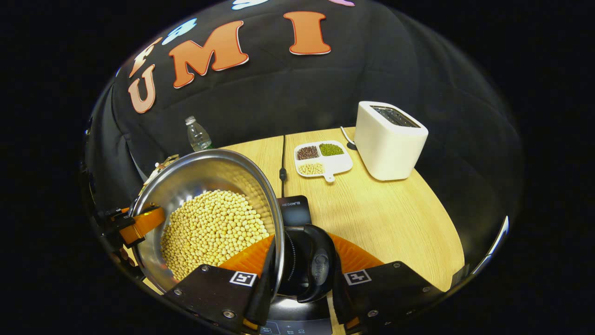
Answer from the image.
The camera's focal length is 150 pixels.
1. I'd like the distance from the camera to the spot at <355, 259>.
3 in
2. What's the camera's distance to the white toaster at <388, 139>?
9 in
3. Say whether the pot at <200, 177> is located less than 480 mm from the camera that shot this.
yes
